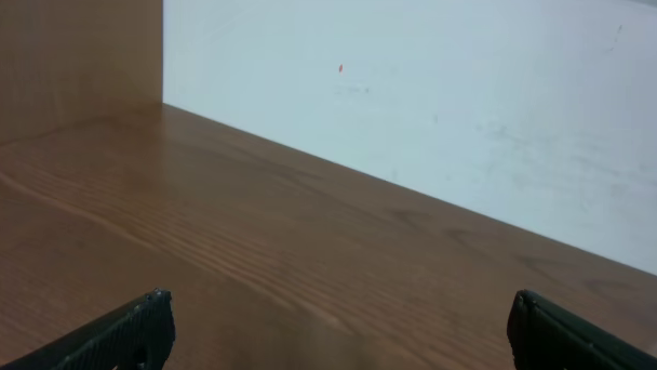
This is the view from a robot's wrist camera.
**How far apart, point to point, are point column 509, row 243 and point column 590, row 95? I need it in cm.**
24.3

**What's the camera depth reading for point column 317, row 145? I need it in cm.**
65.8

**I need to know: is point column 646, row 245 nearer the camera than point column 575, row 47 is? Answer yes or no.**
no

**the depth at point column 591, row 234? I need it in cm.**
56.4

